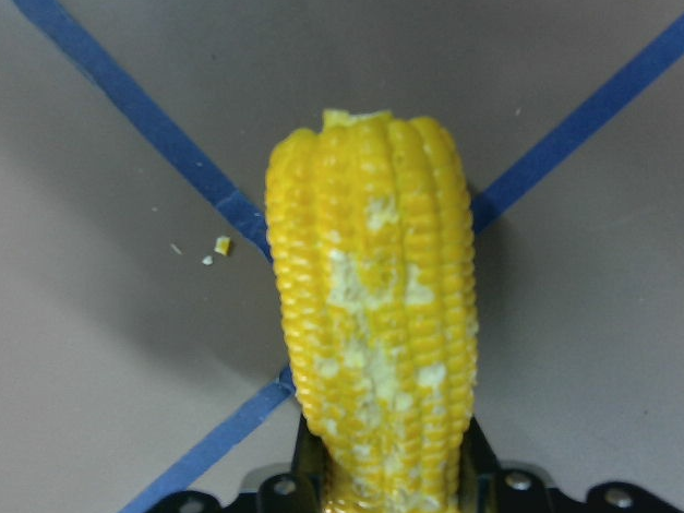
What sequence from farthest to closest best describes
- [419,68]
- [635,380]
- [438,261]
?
[635,380] > [419,68] > [438,261]

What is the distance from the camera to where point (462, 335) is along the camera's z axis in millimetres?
123

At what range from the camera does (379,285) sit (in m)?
0.116

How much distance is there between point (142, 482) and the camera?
18.2cm

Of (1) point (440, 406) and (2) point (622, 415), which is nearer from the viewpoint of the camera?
(1) point (440, 406)

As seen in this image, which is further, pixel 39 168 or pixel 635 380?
pixel 635 380

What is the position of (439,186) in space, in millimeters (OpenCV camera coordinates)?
(22, -16, 117)

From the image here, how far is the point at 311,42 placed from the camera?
15.2 centimetres

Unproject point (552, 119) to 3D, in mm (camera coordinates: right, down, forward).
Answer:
(66, -43, 159)

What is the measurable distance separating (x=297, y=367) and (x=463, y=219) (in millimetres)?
55

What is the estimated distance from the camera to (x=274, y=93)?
6.09 inches

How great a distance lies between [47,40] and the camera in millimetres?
149

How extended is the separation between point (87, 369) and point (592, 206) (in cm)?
17.7

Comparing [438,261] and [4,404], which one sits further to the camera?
[4,404]

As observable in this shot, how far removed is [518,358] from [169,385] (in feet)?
0.397

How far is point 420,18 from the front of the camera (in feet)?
0.497

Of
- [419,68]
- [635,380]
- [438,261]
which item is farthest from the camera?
[635,380]

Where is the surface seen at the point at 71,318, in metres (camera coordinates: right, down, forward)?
(-0.089, 0.020, 0.168)

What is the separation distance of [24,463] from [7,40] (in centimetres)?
14.0

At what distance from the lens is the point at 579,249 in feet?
0.552

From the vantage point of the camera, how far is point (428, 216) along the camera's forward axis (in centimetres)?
11.5

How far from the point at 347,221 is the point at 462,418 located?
0.194ft
